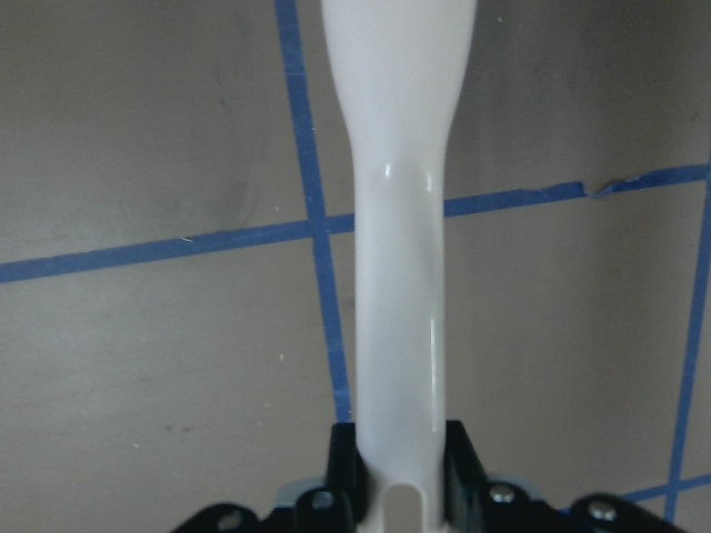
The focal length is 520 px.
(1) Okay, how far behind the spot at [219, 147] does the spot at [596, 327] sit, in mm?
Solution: 72
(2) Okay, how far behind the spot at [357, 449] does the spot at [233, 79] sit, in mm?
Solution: 104
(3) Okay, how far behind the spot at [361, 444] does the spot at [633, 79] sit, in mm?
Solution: 140
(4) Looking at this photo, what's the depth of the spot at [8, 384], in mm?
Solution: 275
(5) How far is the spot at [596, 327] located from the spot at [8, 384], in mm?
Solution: 342
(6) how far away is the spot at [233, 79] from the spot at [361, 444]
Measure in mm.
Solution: 184
